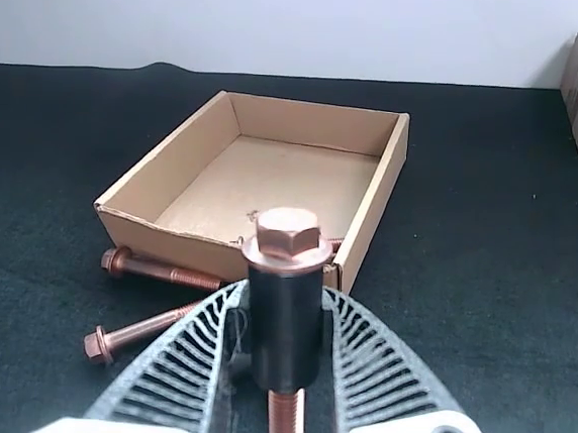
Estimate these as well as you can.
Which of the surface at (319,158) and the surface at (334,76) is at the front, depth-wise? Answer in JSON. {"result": "surface at (319,158)"}
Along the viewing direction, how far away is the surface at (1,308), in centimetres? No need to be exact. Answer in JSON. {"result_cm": 31}
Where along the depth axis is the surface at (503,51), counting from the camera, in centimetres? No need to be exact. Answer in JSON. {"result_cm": 45}
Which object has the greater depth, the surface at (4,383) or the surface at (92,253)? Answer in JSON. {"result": "surface at (92,253)"}
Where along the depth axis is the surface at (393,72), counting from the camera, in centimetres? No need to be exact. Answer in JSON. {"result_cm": 50}
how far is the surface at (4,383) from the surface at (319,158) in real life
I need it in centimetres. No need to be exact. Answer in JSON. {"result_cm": 27}
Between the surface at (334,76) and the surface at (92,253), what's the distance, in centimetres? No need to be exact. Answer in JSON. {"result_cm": 33}
